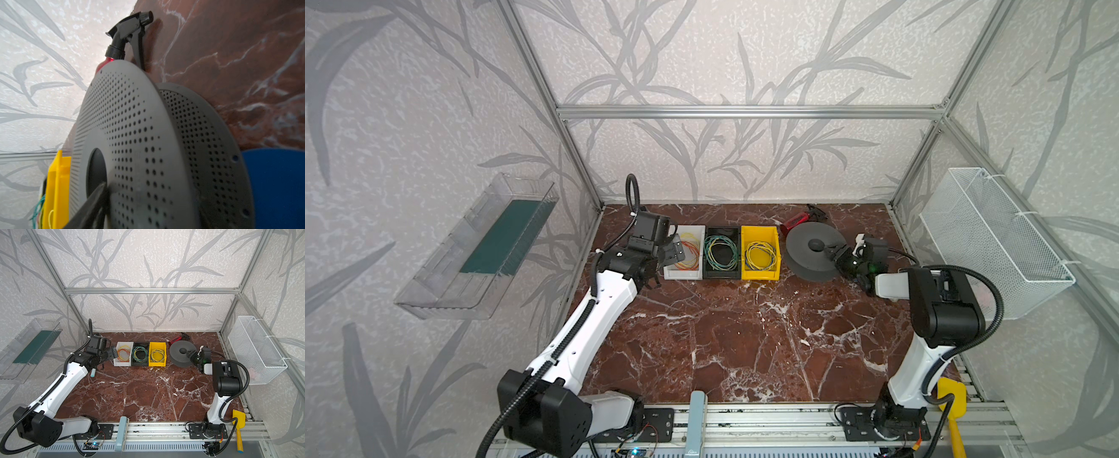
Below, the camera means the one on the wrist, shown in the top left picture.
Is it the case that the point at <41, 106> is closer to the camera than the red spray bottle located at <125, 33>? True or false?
false
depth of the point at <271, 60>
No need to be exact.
9 cm
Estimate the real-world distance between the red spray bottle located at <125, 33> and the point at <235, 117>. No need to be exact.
18 cm
